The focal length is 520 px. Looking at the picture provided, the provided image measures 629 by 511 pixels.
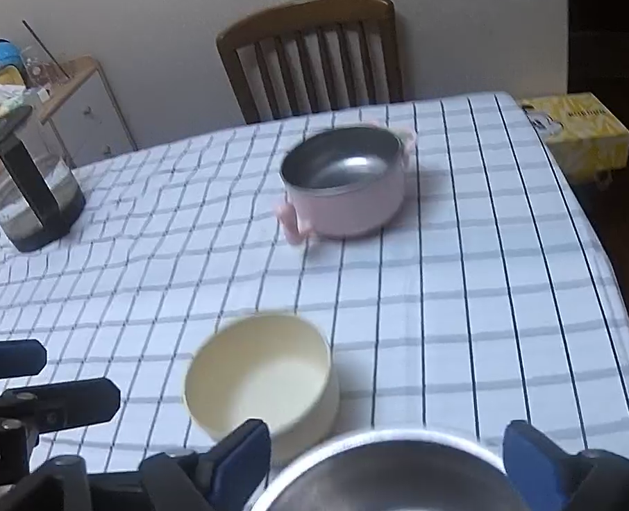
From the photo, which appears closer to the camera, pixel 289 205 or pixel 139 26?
pixel 289 205

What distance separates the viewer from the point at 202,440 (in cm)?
39.1

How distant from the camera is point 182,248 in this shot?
0.59 m

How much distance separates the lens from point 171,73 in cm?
136.6

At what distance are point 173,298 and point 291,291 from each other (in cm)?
13.1

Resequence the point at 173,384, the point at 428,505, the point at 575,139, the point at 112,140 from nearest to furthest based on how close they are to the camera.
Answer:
the point at 428,505
the point at 173,384
the point at 575,139
the point at 112,140

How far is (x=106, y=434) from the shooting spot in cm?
41.8

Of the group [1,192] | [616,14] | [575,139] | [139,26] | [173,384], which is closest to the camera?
[173,384]

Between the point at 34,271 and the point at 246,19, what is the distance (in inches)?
33.25

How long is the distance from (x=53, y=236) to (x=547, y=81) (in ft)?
4.11

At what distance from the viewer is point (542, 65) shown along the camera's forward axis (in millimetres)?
1242

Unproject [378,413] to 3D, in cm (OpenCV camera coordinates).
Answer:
(4.7, 11.7, 37.1)

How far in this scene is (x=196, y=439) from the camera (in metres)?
0.39

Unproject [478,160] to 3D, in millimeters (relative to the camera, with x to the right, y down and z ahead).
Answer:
(187, -114, 574)

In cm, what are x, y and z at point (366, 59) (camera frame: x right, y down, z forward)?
(12.1, -51.3, 127.9)

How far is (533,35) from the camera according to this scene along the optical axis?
1189 mm

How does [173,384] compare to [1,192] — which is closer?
[173,384]

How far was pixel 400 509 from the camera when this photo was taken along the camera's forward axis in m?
0.31

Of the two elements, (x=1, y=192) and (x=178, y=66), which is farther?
(x=178, y=66)

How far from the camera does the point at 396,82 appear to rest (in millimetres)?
1280

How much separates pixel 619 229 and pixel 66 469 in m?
1.66

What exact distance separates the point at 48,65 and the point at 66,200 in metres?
0.84

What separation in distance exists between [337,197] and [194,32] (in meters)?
1.04
